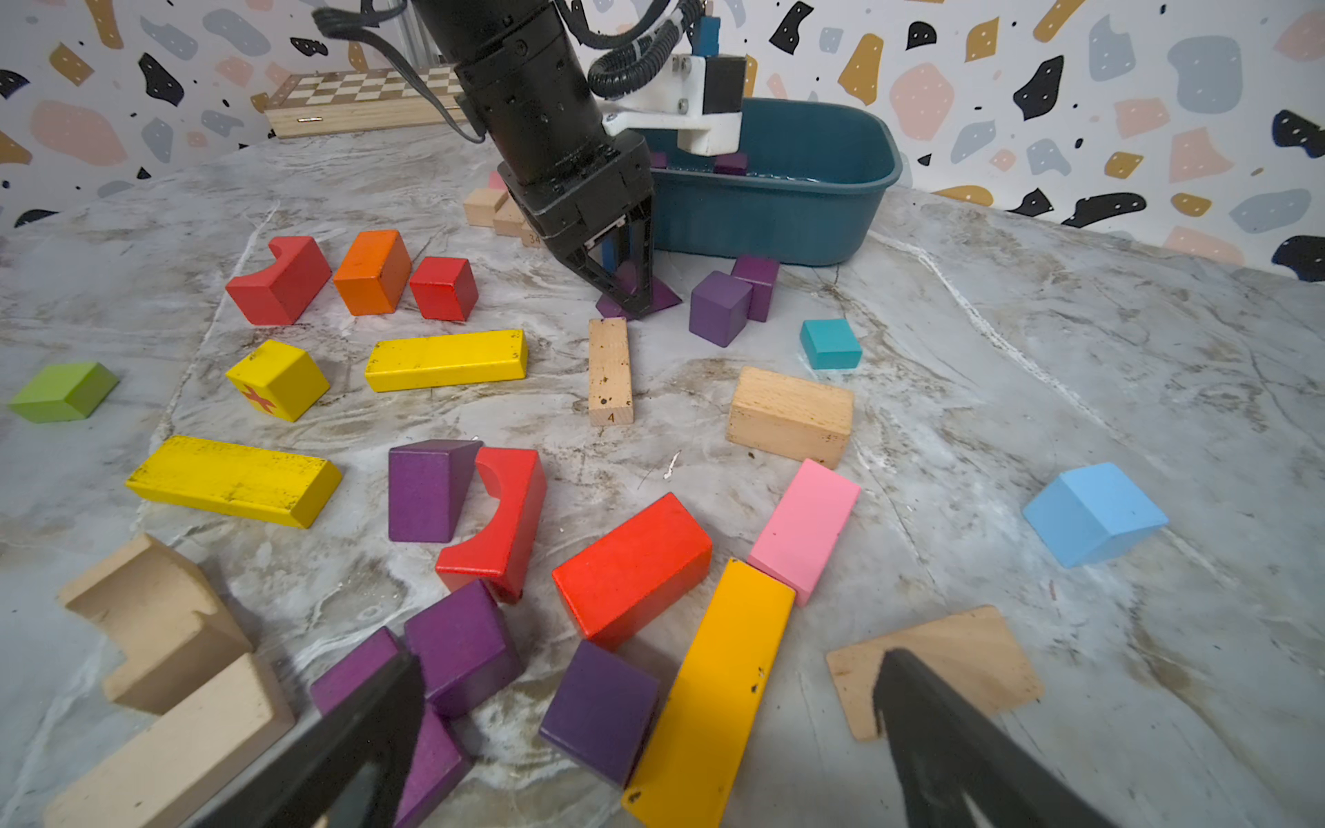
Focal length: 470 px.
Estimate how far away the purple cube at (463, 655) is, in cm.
16.5
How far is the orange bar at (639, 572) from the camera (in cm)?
17.8
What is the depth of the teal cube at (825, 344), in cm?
28.2
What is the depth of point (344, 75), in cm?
58.8
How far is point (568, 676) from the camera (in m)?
0.156
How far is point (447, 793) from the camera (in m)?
0.159
